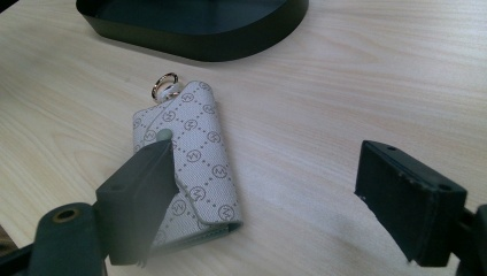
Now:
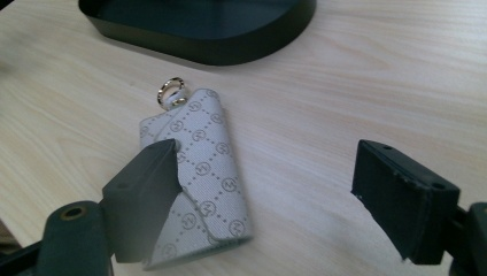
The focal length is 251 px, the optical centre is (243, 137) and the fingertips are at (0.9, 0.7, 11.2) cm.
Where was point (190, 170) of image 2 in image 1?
[180, 157]
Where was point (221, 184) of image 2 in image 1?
[211, 171]
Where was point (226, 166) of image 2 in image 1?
[217, 153]
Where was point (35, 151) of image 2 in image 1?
[28, 146]
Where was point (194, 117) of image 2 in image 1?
[187, 108]
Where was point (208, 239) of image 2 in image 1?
[198, 225]
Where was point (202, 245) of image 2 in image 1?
[192, 230]
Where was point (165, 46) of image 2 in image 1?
[161, 43]
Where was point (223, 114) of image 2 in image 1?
[215, 106]
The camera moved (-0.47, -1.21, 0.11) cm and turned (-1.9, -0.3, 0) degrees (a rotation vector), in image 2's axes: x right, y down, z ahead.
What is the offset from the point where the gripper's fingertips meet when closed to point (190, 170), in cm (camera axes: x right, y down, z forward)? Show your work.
Same point in image 1: (180, 157)
Lens distortion: small
Corrected for the turn = (180, 157) rotated by (1.9, 0.3, 0) degrees = (182, 149)
Shift in y = 149 - 170 = -21 px
Pixels from centre = 149 - 137 = 12 px
Depth = (focal length * move down - pixels from centre * move ahead) / shift = (251 * (-1.21) - 12 * 0.11) / (-21) = (-303.71 - 1.32) / (-21) = -305.03 / (-21) = 14.5 cm
Right of the camera = (x - centre x) * depth / focal length = (190 - 243) * 14.5 / 251 = -3.1 cm
Down from the camera = (y - centre y) * depth / focal length = (170 - 137) * 14.5 / 251 = 1.9 cm
From the fingertips = (right, down, depth) - fingertips = (-3.1, 1.9, 14.5) - (0.9, 0.7, 11.2) = (-4.0, 1.2, 3.3) cm
Would closing now pinch that exact spot? no
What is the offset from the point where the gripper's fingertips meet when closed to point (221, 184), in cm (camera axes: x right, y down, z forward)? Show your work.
Same point in image 1: (211, 171)
Lens distortion: small
Corrected for the turn = (211, 171) rotated by (1.9, 0.3, 0) degrees = (212, 163)
Shift in y = 163 - 184 = -21 px
Pixels from centre = 163 - 137 = 26 px
Depth = (focal length * move down - pixels from centre * move ahead) / shift = (251 * (-1.21) - 26 * 0.11) / (-21) = (-303.71 - 2.86) / (-21) = -306.57 / (-21) = 14.6 cm
Right of the camera = (x - centre x) * depth / focal length = (221 - 243) * 14.6 / 251 = -1.3 cm
Down from the camera = (y - centre y) * depth / focal length = (184 - 137) * 14.6 / 251 = 2.7 cm
From the fingertips = (right, down, depth) - fingertips = (-1.3, 2.7, 14.6) - (0.9, 0.7, 11.2) = (-2.2, 2.0, 3.4) cm
Would closing now pinch that exact spot? no
